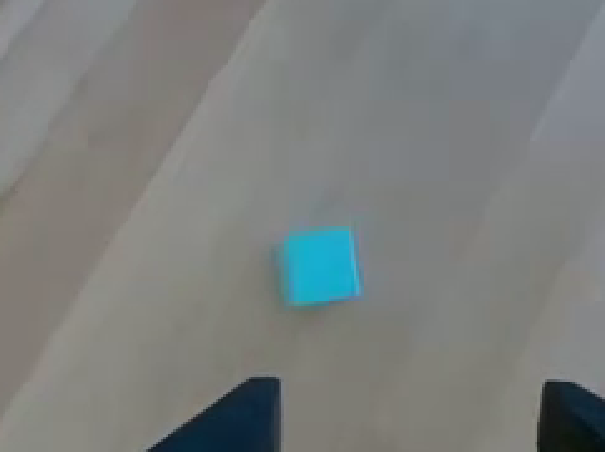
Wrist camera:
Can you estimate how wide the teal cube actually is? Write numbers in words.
three centimetres
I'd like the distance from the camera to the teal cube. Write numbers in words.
thirty-five centimetres
